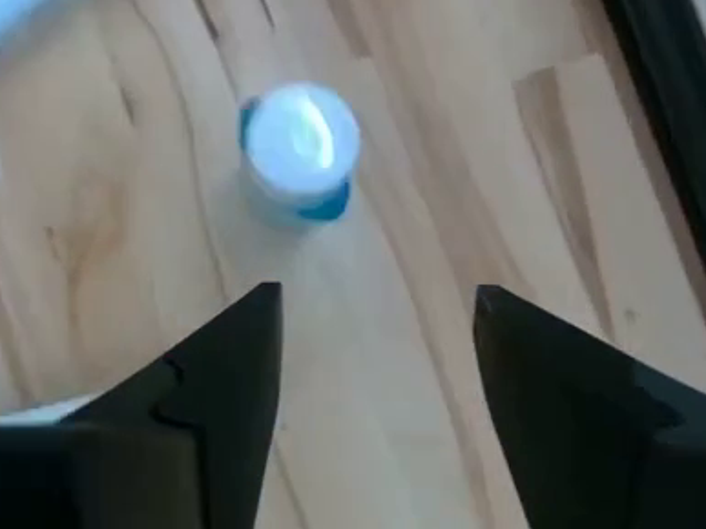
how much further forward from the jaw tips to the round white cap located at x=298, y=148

1.7 centimetres

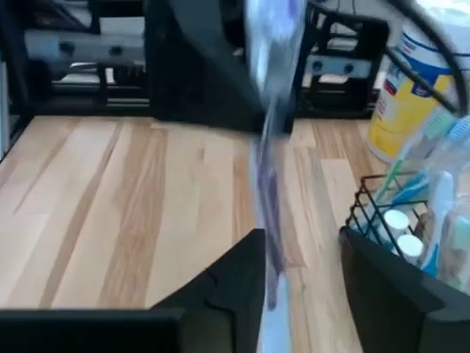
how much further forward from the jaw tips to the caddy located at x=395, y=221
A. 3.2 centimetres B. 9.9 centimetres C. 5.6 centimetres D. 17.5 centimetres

D. 17.5 centimetres

